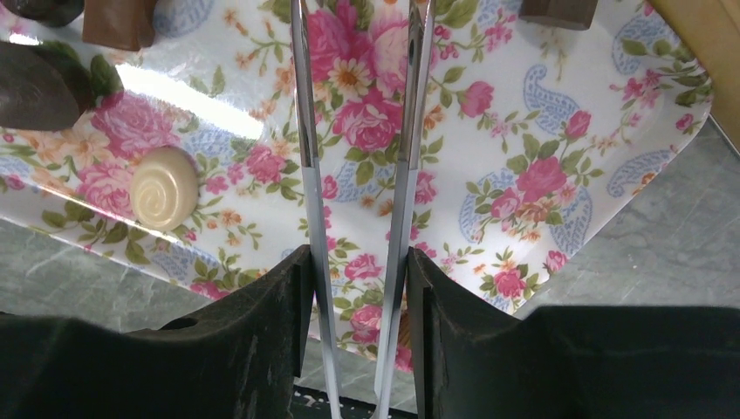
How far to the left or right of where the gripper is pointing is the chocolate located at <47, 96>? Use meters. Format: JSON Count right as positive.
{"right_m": -0.110}
